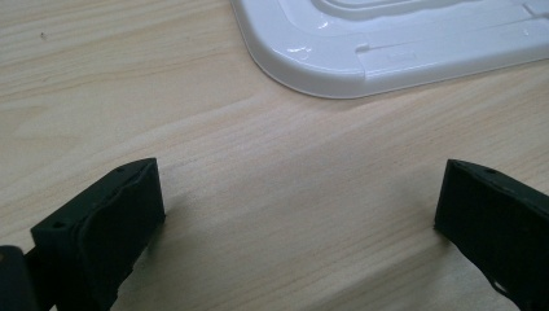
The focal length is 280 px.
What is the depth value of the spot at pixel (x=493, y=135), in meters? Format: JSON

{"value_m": 0.113}

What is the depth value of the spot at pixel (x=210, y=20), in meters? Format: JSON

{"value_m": 0.143}

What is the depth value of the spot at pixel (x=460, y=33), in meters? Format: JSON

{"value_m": 0.125}

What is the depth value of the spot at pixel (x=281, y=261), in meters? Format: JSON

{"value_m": 0.091}

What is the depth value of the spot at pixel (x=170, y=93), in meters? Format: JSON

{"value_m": 0.122}

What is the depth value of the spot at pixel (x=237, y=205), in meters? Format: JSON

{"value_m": 0.100}

